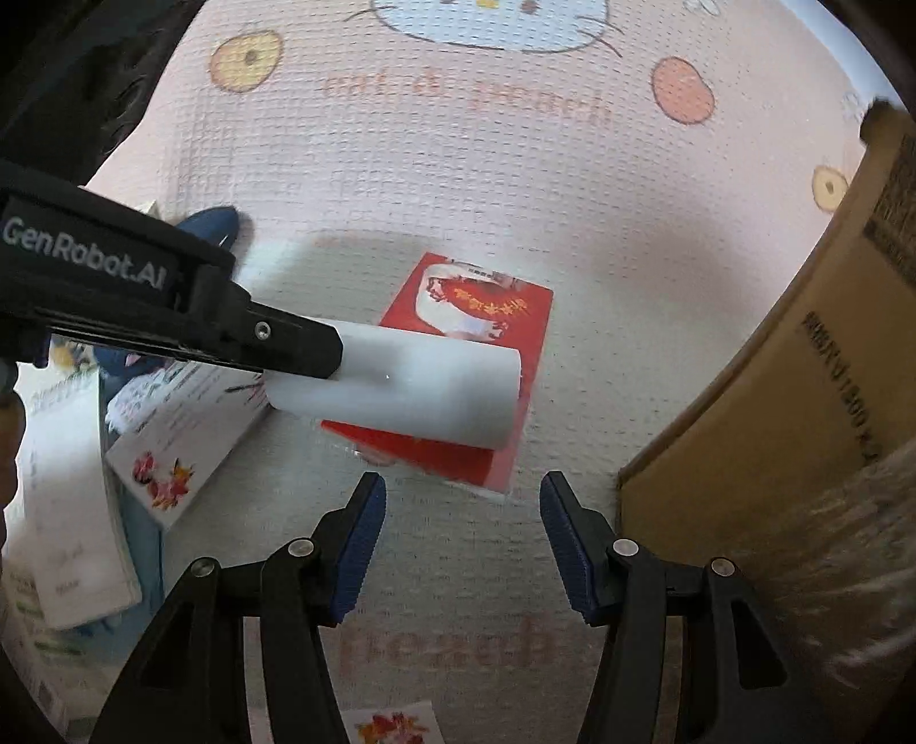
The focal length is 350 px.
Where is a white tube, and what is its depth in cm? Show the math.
Location: (424, 386)
Edges: (384, 430), (400, 329)
Size in pixels = sqrt((400 - 384)**2 + (430 - 329)**2) = 102 px
True size ~ 3.7 cm
Distance = focal length * true size / size in pixels = 350 * 3.7 / 102 = 12.7 cm
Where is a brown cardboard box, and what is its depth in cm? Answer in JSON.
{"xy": [707, 491], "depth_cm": 8.6}
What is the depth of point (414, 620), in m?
0.108
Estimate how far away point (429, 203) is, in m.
0.231
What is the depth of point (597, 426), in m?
0.173
